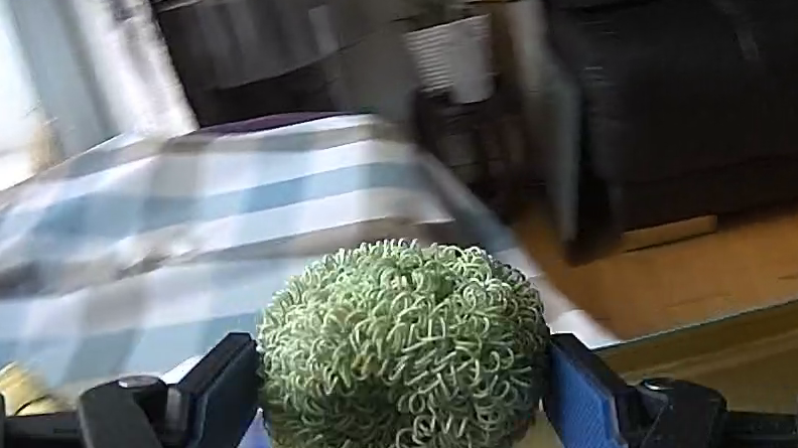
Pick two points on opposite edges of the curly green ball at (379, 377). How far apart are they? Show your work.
Physical size ≈ 4.6 cm
Edge pixels: (261, 385), (541, 368)
Size in pixels = sqrt((541 - 261)^2 + (385 - 368)^2) = 281 px
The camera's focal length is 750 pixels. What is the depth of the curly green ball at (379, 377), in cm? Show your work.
Distance = focal length * physical size / size in pixels = 750 * 4.6 / 281 = 12.3 cm
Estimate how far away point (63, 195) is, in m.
0.803
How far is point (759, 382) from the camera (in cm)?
37.6
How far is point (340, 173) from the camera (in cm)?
76.5
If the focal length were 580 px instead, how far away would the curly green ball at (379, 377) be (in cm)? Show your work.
Distance = focal length * physical size / size in pixels = 580 * 4.6 / 281 = 9.5 cm
